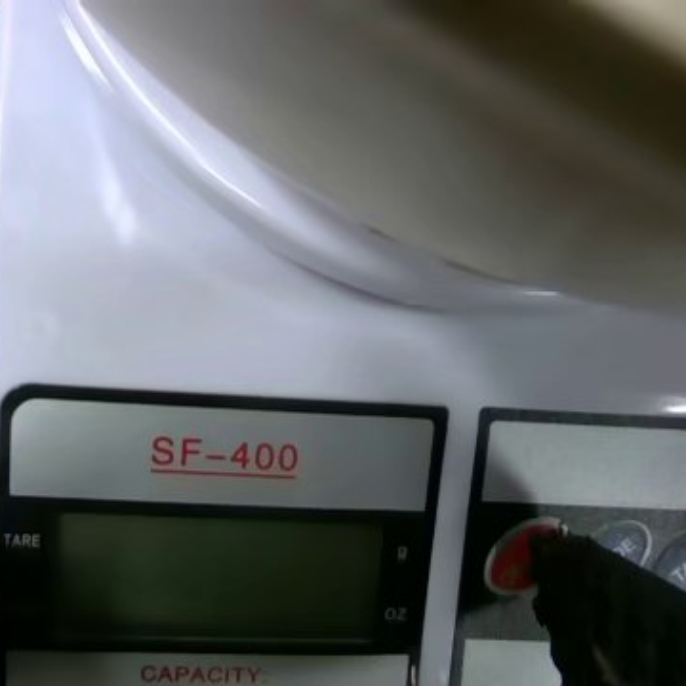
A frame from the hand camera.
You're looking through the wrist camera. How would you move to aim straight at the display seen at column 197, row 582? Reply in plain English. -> Go 0.4in left and 0.1in down.
